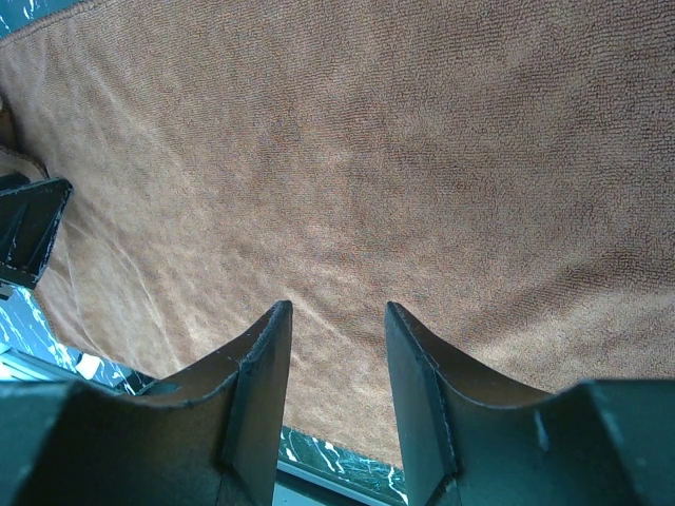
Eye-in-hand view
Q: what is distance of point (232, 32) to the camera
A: 18.5cm
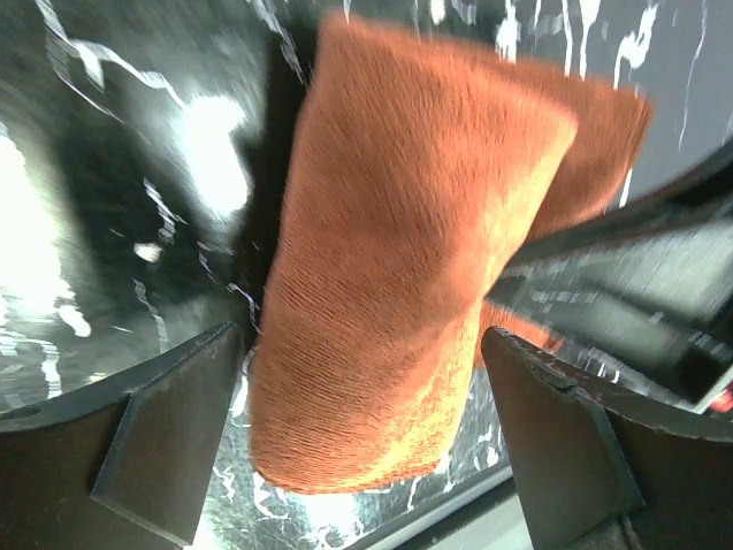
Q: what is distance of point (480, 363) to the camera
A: 23.1cm
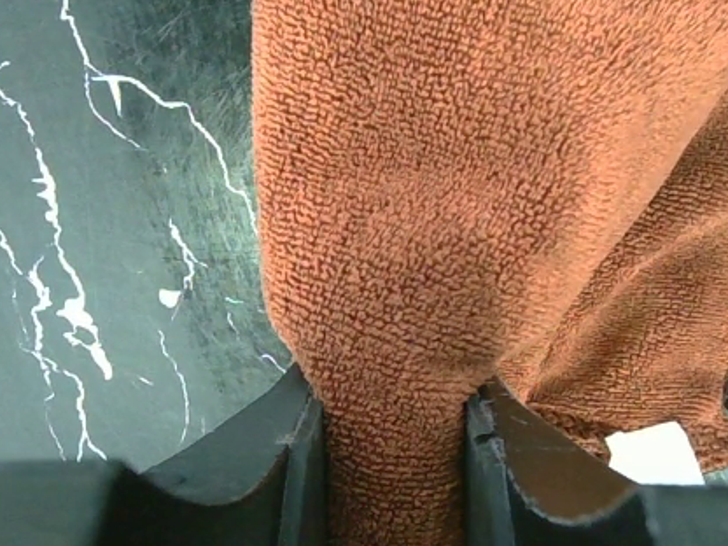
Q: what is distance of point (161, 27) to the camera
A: 17.5cm
